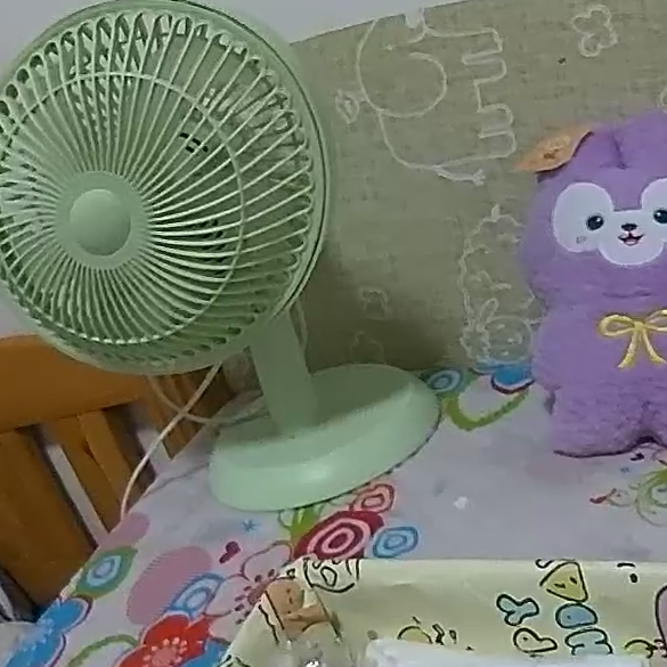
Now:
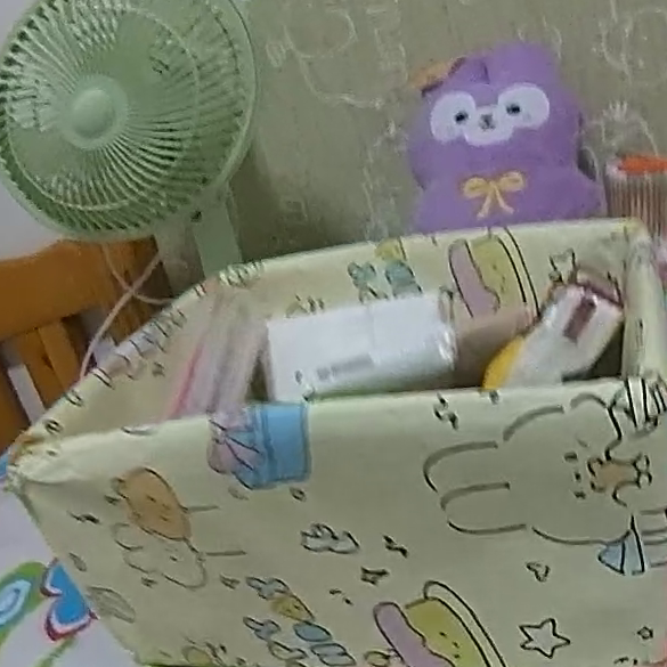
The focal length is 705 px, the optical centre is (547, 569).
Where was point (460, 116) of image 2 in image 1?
[593, 221]
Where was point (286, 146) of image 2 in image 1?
[364, 227]
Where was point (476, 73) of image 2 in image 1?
[607, 154]
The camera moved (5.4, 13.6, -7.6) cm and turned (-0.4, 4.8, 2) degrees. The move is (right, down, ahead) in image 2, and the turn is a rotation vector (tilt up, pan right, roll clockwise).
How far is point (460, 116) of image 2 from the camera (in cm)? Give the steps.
Same point in image 1: (593, 221)
Lens distortion: too large to triangulate
Depth: about 45.1 cm
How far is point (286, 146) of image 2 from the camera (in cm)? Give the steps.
Same point in image 1: (364, 227)
Lens distortion: too large to triangulate
Depth: about 54.0 cm
